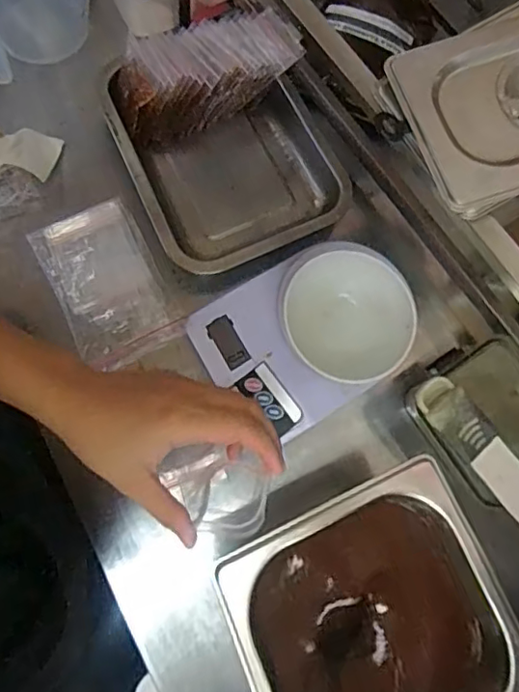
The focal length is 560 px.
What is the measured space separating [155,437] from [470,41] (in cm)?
31.5

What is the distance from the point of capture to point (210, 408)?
1.158 feet

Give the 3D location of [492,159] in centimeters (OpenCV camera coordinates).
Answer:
(14.1, -11.8, 32.7)

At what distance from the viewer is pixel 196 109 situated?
0.54m

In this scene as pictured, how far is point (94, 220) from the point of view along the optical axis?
529 millimetres

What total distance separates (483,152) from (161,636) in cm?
43.3

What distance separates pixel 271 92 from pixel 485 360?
1.126 feet

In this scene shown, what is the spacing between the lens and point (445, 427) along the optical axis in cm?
45.9

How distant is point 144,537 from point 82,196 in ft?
1.03

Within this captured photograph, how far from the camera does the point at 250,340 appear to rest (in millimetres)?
521

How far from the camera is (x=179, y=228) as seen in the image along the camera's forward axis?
0.55 meters

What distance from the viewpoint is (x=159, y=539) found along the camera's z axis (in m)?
0.51

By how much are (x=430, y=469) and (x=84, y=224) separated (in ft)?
1.20

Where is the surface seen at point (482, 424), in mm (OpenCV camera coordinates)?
(169, 47, 461)

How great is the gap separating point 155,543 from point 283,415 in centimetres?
14.5

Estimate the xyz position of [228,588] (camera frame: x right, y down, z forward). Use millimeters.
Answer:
(-22, 148, 424)

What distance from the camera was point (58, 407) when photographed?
343 mm

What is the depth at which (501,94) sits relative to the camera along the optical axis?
332 millimetres
